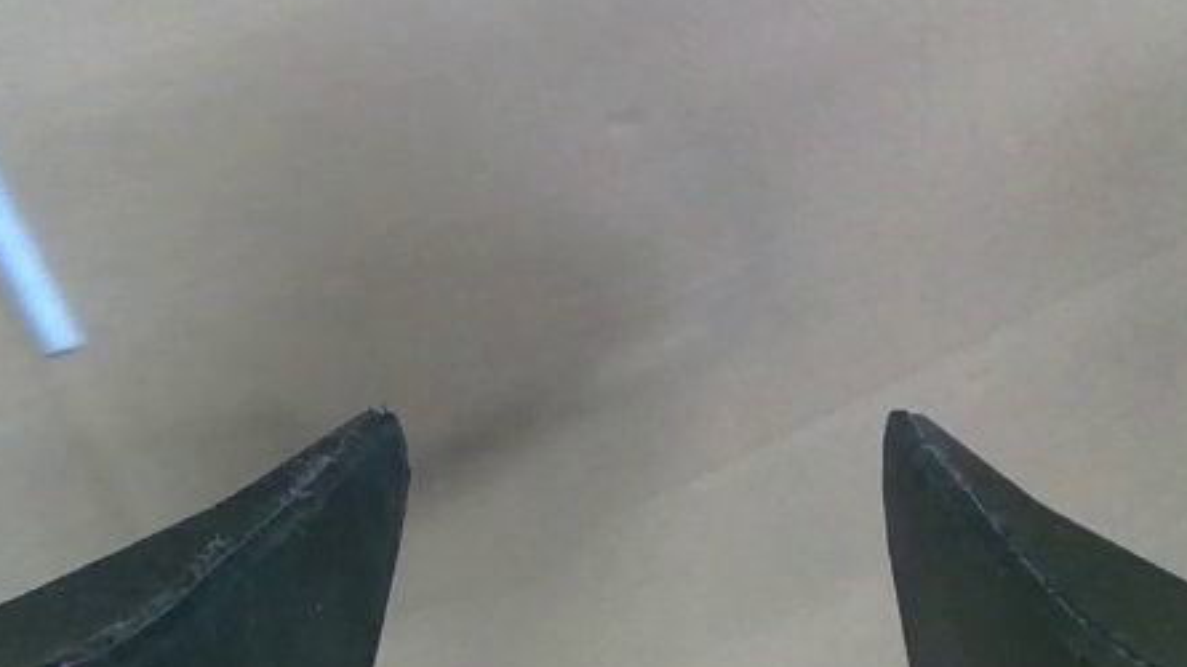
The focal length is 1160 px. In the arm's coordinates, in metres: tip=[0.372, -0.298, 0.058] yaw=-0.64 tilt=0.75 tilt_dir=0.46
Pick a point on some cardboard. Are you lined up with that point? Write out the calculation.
Cardboard: at (665, 52)
Going straight down, the gripper lands at: (550, 359)
Gap right in the picture ≈ 0.019 m
Gap up in the picture ≈ 0.048 m
Picture right, in the arm's axes = (cos(yaw), sin(yaw)) = (cos(-0.64), sin(-0.64)) = (0.802, -0.597)
Picture up, in the arm's axes = (-sin(yaw), cos(yaw)) = (0.597, 0.802)
Move = gap right · picture right + gap up · picture up = 0.019 · (0.802, -0.597) + 0.048 · (0.597, 0.802) = (0.044, 0.027) m
Goal = tip + move = (0.372, -0.298) + (0.044, 0.027) = (0.416, -0.271) m
Distance to move = √(0.044² + 0.027²) = 0.052 m
Lined up (within 0.02 m)? 0.052 ≥ 0.02, so no
